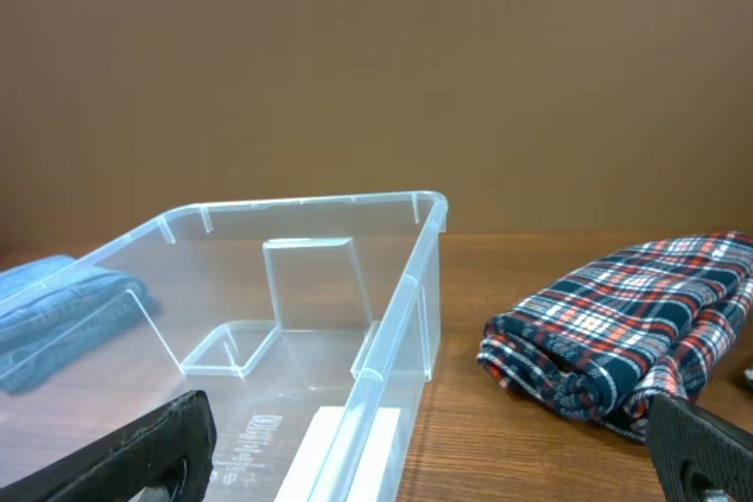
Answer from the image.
With respect to the gripper, is the plaid garment located at column 635, row 335 located on the left or on the right?
Answer:
Confirmed: right.
